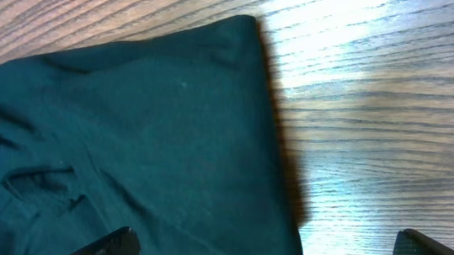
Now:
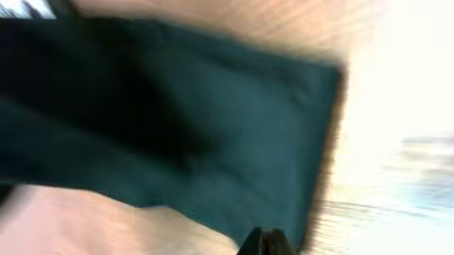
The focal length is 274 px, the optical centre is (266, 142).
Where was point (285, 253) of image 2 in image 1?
on the gripper
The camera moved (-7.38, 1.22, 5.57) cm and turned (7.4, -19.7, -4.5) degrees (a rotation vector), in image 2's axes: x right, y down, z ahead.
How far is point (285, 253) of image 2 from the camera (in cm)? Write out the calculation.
Same point in image 1: it moves with the camera, so can't triangulate
Depth ≈ 7.1 cm
